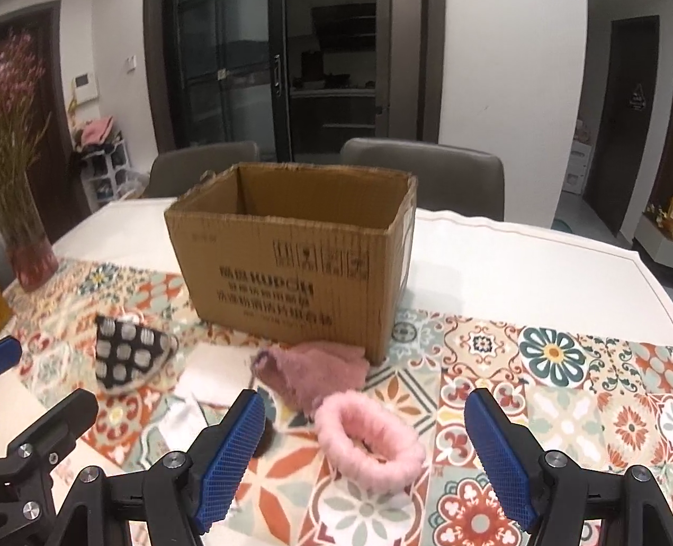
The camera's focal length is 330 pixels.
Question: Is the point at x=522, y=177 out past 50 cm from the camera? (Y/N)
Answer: Y

